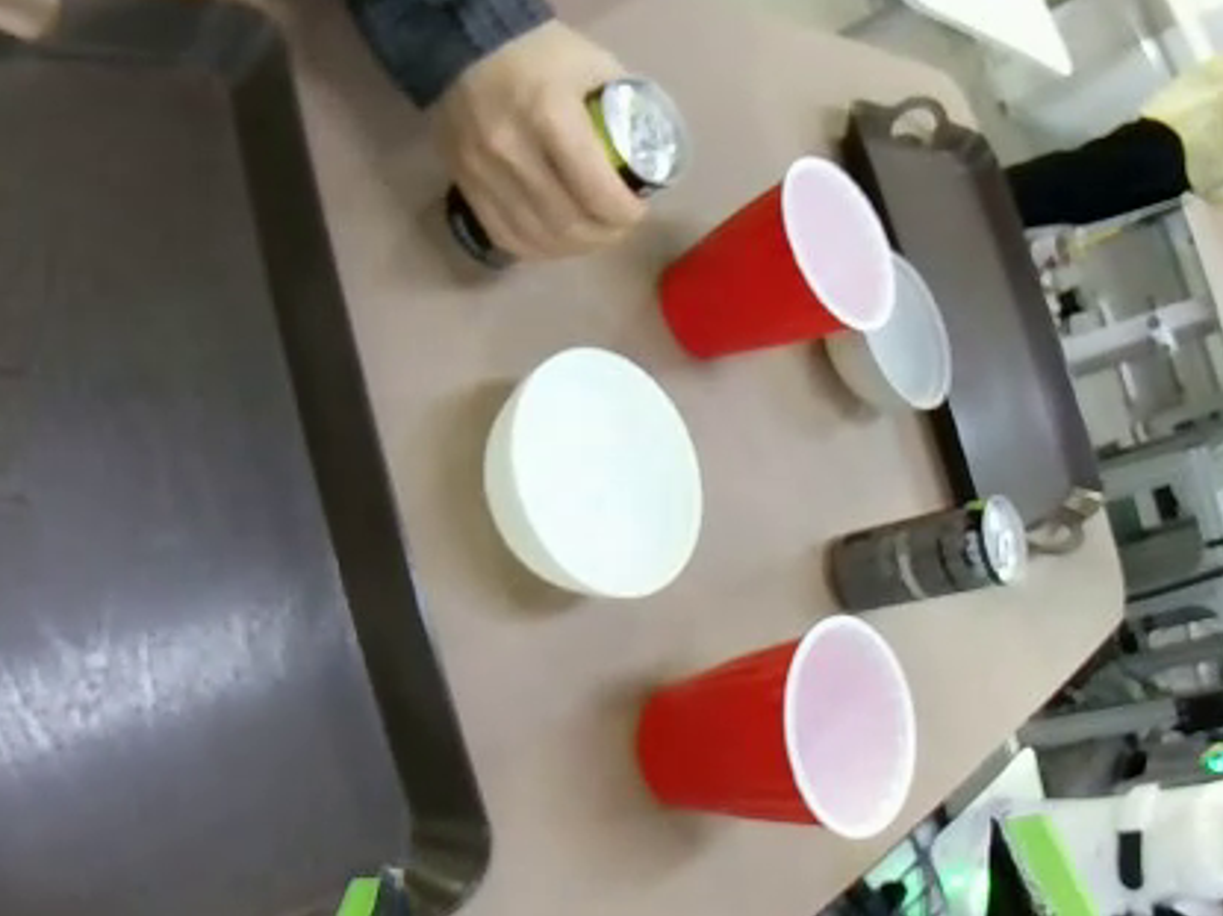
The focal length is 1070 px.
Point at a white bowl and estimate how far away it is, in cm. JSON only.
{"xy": [587, 472], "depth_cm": 45.6}
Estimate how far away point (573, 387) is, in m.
0.46
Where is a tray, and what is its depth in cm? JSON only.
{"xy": [78, 696], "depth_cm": 31.8}
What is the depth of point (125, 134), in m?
0.38
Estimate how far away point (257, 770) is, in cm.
36.0
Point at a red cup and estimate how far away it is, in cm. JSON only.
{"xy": [800, 266], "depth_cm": 51.7}
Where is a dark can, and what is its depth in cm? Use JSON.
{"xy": [635, 113], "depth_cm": 43.0}
